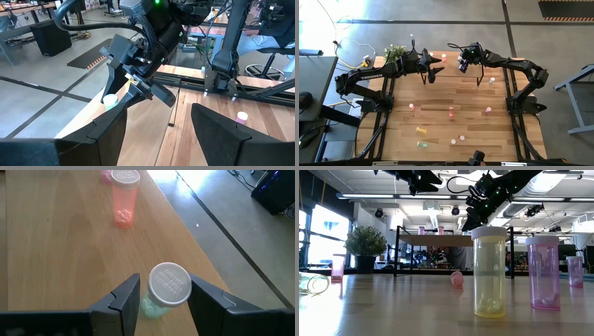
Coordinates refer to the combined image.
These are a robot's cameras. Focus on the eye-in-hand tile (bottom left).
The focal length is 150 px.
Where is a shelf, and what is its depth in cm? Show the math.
Position in the image: (54, 239)
Edge pixels: (8, 240), (193, 237)
Span in pixels = √((193 − 8)² + (240 − 237)²) = 185 px
True span ≈ 20.6 cm
Distance = focal length × true span / span in pixels = 150 × 20.6 / 185 = 16.7 cm
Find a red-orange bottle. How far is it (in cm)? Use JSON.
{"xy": [124, 198], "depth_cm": 14.7}
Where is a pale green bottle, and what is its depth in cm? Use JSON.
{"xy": [164, 290], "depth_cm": 8.2}
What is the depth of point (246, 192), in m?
2.25
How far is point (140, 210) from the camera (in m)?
0.21
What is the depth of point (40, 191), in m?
0.19
